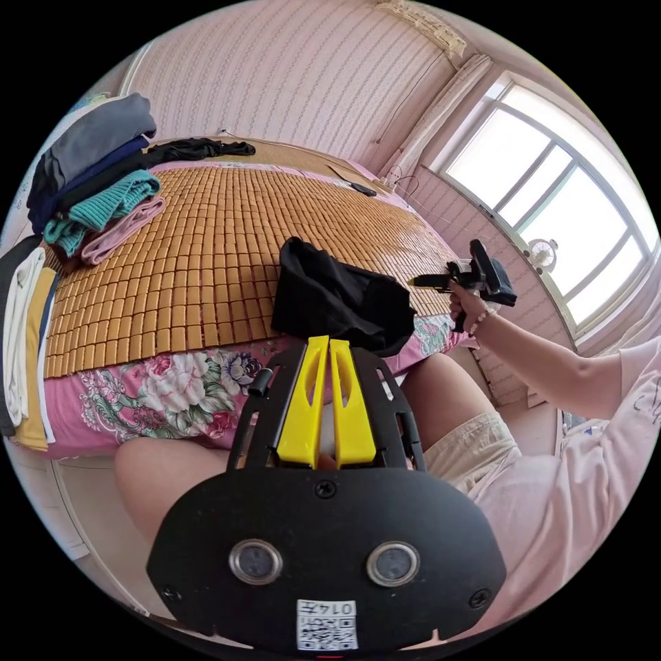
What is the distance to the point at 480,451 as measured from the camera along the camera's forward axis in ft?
0.737

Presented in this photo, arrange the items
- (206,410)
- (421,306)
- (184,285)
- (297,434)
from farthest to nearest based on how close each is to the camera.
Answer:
1. (421,306)
2. (184,285)
3. (206,410)
4. (297,434)

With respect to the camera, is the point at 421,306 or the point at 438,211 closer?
the point at 421,306

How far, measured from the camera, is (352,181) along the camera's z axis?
1.052 meters

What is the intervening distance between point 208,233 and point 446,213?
2.076 metres

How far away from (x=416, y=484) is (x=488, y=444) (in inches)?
12.75

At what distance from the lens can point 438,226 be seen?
161.4 cm

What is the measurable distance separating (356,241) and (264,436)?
0.642 meters

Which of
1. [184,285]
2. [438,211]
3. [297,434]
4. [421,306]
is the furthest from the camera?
[438,211]

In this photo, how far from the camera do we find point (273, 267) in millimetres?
383

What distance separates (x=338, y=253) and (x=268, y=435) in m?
0.524

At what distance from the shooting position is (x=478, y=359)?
160.0 cm

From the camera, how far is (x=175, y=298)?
26.0cm

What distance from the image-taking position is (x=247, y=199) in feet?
1.614

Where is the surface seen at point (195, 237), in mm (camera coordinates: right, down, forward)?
(-310, -223, 337)

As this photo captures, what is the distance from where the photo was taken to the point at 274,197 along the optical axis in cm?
55.6

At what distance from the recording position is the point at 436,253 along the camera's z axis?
0.908 metres

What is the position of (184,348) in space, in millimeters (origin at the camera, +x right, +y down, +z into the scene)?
(-217, 16, 235)

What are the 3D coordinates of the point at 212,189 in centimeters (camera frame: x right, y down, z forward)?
(-40.1, -49.0, 45.7)

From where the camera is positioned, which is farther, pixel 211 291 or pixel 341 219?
pixel 341 219

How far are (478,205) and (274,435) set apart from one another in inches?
86.98

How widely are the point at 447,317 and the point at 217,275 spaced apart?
2.202 feet

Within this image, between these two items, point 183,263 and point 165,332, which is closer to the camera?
point 165,332
